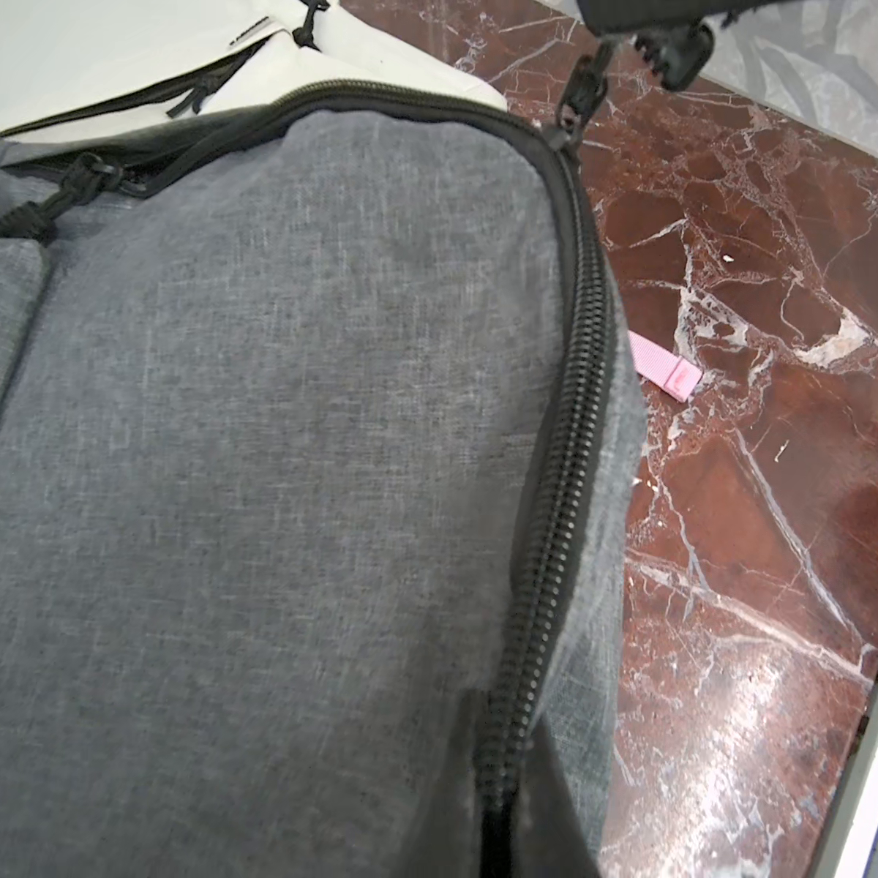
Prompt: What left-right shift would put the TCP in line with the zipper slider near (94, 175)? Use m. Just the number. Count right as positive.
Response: -0.151

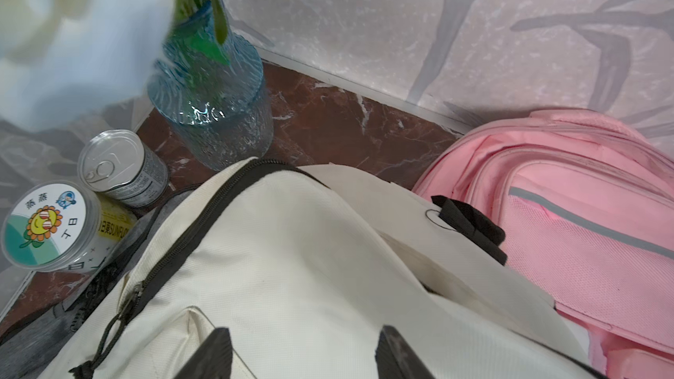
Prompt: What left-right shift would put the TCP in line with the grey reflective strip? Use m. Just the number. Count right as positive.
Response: 0.239

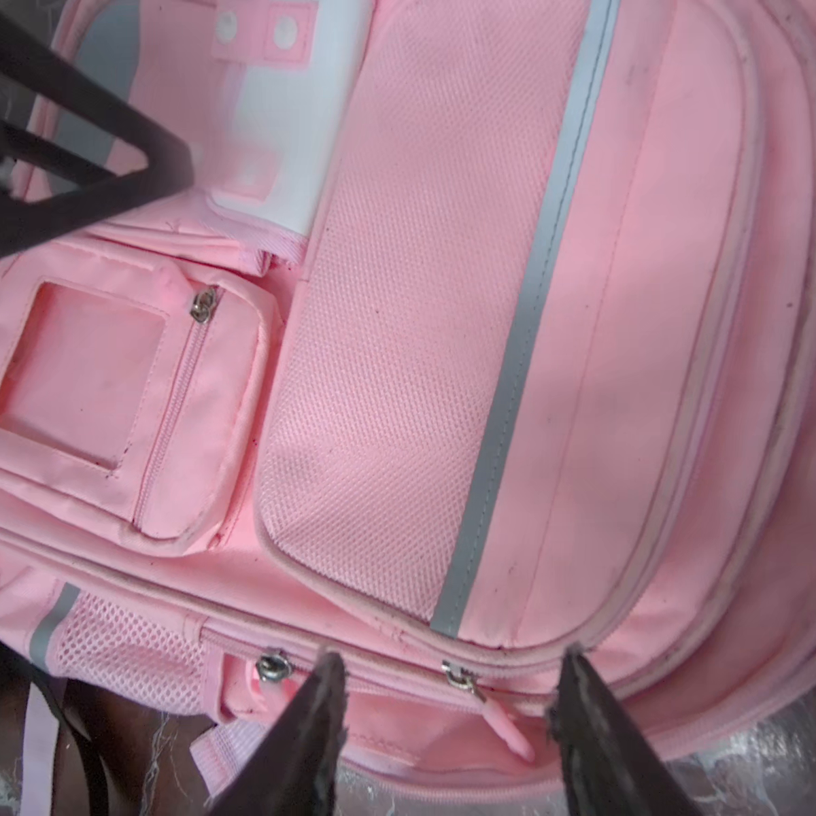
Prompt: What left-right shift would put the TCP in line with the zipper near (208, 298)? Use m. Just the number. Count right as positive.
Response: -0.105

